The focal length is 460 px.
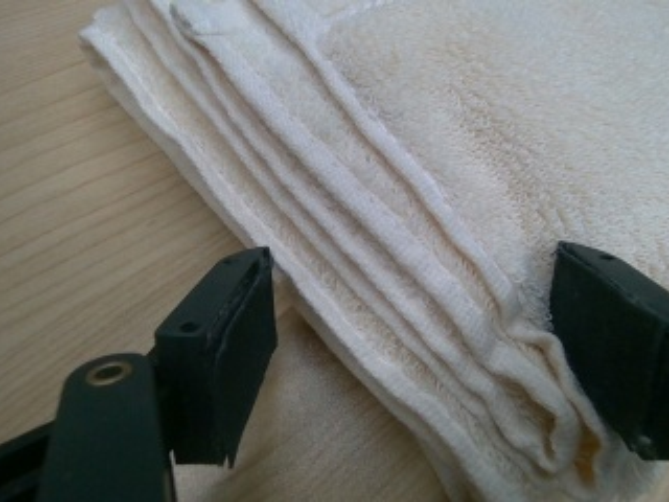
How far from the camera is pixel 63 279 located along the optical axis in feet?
0.408

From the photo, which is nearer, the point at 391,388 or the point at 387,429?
the point at 391,388

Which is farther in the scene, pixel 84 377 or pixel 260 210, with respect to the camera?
pixel 260 210

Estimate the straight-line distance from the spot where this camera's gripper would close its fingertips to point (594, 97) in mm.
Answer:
73

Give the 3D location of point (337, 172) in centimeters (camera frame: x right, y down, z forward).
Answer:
(0.1, -1.6, 9.3)

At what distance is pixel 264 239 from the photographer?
0.319ft

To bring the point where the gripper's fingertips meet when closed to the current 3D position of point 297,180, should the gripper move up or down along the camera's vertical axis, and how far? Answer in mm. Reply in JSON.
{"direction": "up", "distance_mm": 22}

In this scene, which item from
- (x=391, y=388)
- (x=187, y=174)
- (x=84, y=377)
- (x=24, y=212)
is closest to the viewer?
(x=84, y=377)

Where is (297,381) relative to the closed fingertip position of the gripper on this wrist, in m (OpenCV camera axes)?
(-0.026, 0.025, 0.000)

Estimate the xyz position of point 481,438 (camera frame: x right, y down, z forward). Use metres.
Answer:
(0.028, 0.036, 0.084)

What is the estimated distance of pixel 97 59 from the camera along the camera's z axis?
12.1cm

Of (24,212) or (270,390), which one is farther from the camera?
(24,212)

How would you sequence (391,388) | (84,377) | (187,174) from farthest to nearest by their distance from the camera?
(187,174), (391,388), (84,377)

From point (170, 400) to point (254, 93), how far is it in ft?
0.205

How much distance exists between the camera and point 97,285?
0.124 meters

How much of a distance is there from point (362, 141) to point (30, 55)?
0.136 meters

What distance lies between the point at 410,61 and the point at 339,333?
2.74 inches

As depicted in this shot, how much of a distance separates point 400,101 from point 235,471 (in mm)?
93

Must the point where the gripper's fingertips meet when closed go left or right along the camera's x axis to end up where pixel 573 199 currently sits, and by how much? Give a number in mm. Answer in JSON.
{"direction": "right", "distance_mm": 37}

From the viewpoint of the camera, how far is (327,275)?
95 mm

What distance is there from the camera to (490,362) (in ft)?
0.280

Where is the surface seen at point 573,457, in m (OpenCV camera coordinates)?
(0.045, 0.039, 0.082)

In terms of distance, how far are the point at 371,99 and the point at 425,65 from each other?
0.065ft

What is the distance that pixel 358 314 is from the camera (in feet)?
0.301

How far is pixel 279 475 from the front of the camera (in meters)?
0.103

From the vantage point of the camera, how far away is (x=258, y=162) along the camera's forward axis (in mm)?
99
